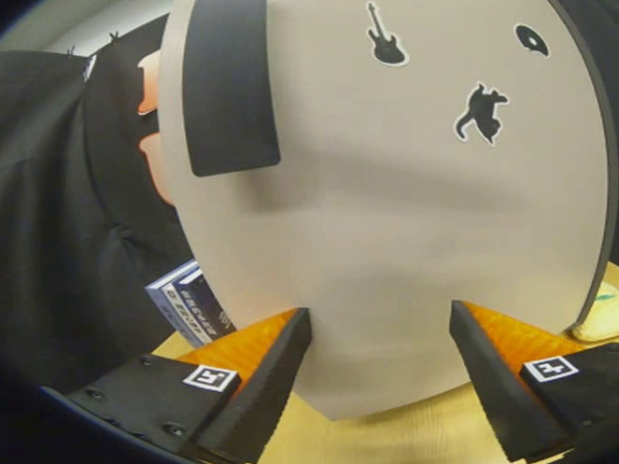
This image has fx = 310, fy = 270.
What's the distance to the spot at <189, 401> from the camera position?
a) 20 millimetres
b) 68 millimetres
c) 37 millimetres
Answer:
b
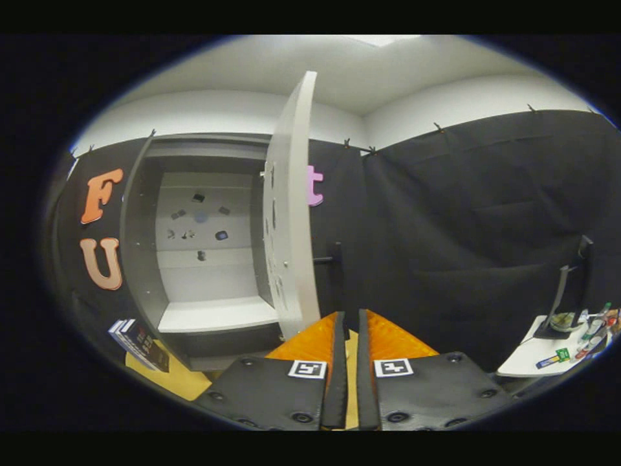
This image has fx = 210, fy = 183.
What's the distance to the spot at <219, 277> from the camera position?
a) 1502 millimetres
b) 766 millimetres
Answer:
b
